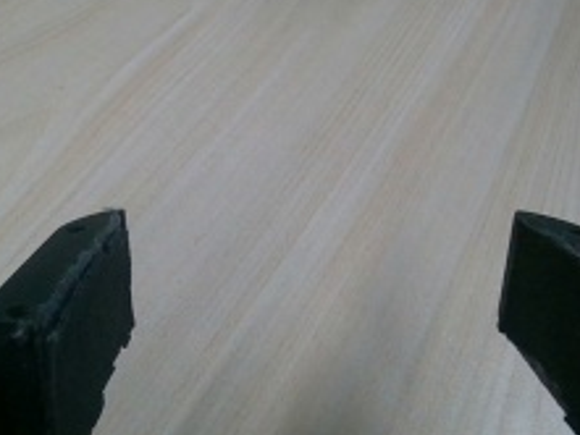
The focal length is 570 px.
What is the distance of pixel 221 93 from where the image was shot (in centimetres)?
19.0

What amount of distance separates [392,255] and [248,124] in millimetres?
63

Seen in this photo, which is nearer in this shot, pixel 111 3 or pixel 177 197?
pixel 177 197

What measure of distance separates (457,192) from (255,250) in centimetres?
6.6

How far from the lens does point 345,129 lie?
0.611ft

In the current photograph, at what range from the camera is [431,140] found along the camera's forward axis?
0.188 metres

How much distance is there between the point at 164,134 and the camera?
0.177 meters

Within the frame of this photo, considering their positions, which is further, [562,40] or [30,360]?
[562,40]

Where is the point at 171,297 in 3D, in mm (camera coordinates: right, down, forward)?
(-31, 21, 147)

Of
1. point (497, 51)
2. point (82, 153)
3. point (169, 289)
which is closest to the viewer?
point (169, 289)

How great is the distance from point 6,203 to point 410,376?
119 millimetres

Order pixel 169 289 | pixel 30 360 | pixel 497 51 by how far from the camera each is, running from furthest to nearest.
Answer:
1. pixel 497 51
2. pixel 169 289
3. pixel 30 360

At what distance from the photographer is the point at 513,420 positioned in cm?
13.9

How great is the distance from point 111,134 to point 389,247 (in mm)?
91

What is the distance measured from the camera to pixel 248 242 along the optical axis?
159 millimetres

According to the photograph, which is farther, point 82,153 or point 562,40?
point 562,40

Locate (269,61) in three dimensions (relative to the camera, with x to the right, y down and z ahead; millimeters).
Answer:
(-8, -55, 201)

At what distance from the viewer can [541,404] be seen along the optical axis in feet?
0.465

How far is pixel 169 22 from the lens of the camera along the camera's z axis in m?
0.207

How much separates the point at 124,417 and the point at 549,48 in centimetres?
20.0

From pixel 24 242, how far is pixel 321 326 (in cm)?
8.2

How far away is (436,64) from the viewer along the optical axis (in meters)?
0.210

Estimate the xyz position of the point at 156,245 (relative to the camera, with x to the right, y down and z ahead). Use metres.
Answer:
(-0.037, 0.008, 0.155)
